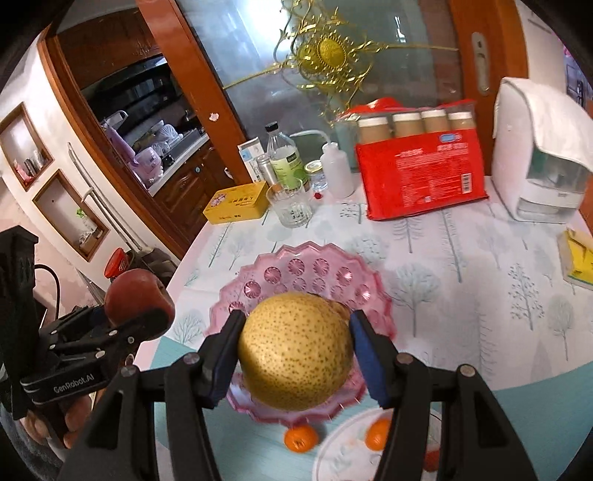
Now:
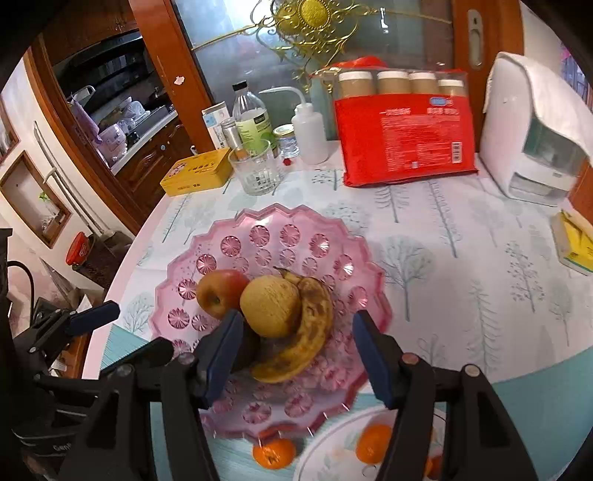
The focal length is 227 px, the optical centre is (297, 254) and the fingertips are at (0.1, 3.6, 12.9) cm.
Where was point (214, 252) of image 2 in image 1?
[258, 279]
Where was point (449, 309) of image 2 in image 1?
[450, 327]
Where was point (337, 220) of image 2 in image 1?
[357, 256]
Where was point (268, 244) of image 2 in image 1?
[303, 274]
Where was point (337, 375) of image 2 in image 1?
[353, 377]
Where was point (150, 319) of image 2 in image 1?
[202, 333]
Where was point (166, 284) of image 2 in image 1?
[219, 305]
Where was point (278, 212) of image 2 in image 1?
[311, 248]
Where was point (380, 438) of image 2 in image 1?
[384, 430]
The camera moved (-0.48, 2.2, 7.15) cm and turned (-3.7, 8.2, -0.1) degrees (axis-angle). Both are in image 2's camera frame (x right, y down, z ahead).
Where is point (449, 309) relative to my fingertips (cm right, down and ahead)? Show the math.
In image 1: (450, 327)
Lens distortion: too large to triangulate
Estimated depth ≈ 23.6 cm
Right of the camera ≈ 19.4 cm
Down from the camera ≈ 7.0 cm
From the fingertips = (right, down, depth) − fingertips = (19.4, 7.0, 23.6) − (0.1, 3.6, 12.9) = (19.3, 3.4, 10.7) cm
Would closing now pinch that exact spot? no
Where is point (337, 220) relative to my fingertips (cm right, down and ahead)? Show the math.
In image 1: (357, 256)
Lens distortion: small
Without the rotation = (357, 256) rotated by (3.7, -8.2, 0.1) degrees = (323, 242)
Parallax in y = 242 − 220 = 22 px
Pixels from centre = 242 − 254 = -12 px
Depth = (focal length × move down − pixels from centre × move ahead) / parallax = (227 × 2.2 − (-12) × 7.15) / 22 = (499.4 − (-85.8)) / 22 = 585.2 / 22 = 26.6 cm
Right of the camera = (x − centre x) × depth / focal length = (337 − 297) × 26.6 / 227 = 4.7 cm
Down from the camera = (y − centre y) × depth / focal length = (220 − 254) × 26.6 / 227 = -4.0 cm
From the fingertips = (right, down, depth) − fingertips = (4.7, -4.0, 26.6) − (0.1, 3.6, 12.9) = (4.6, -7.6, 13.7) cm
Would closing now pinch that exact spot? no
